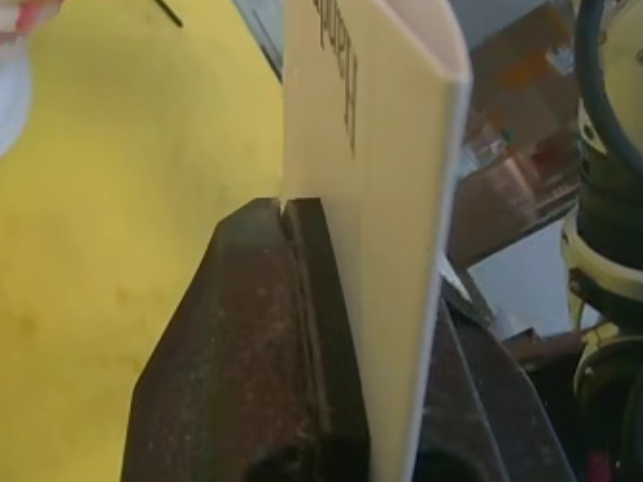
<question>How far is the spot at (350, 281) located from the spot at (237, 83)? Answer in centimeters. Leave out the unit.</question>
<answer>36.4</answer>
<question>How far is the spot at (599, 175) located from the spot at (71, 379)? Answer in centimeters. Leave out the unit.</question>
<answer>18.0</answer>
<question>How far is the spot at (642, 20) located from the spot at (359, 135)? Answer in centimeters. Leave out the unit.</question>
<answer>19.1</answer>
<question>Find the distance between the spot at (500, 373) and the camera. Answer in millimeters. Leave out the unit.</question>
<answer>71</answer>
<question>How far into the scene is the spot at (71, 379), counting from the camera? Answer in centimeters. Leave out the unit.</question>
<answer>20.7</answer>
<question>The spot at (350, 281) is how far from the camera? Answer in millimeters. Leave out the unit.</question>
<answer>66</answer>
